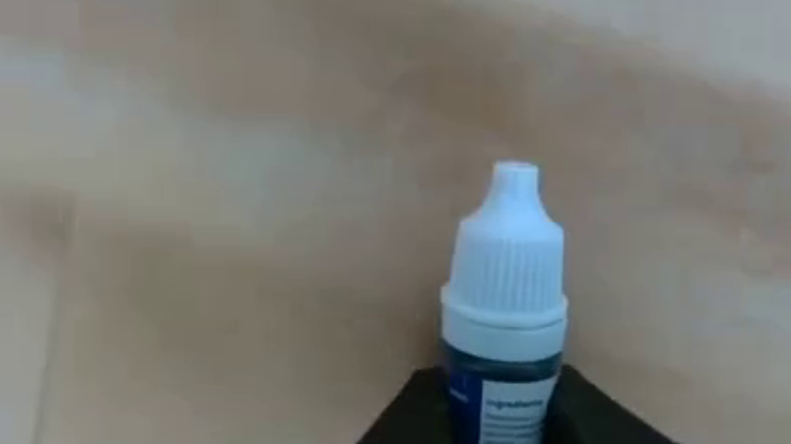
Let me know the length of the white cap. Use millimetres. Answer: Roughly 27 millimetres.
How wide should I open the fingers to get around the white cap in millimetres? Answer: About 15 millimetres, judging by the image.
How far does the camera sit from the white cap in millimetres? Answer: Its depth is about 88 millimetres.
